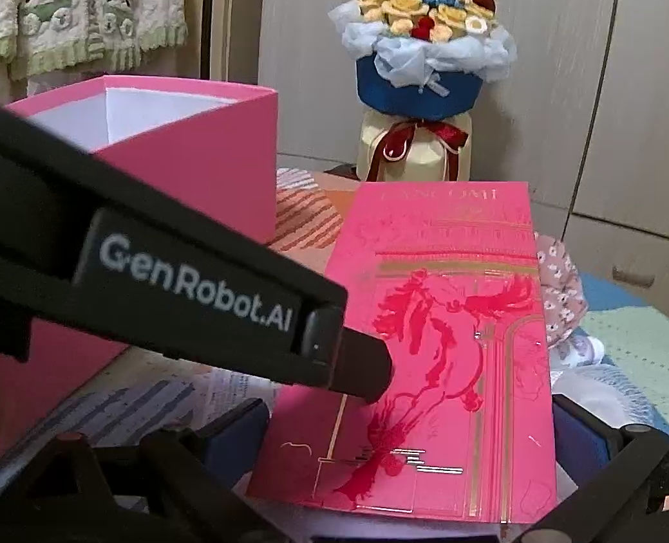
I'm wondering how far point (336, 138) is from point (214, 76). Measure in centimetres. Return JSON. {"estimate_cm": 42.5}
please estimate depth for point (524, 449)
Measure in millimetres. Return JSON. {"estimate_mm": 110}
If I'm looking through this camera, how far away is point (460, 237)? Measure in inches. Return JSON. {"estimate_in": 7.1}
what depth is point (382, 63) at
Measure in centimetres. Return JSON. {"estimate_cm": 62.2}
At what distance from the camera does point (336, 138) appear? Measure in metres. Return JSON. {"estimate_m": 0.990}
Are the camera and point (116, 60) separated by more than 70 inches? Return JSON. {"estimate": false}
